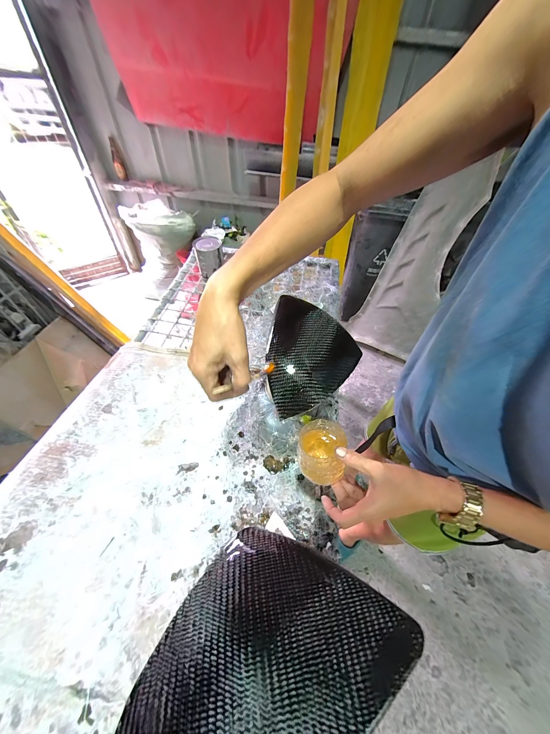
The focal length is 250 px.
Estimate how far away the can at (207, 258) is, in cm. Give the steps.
Endpoints: (197, 238), (209, 278)
Actual span ~ 15.5 cm
Span in pixels = sqrt((209 - 197)**2 + (278 - 238)**2) = 42 px
Depth = focal length * actual span / span in pixels = 250 * 15.5 / 42 = 92.3 cm
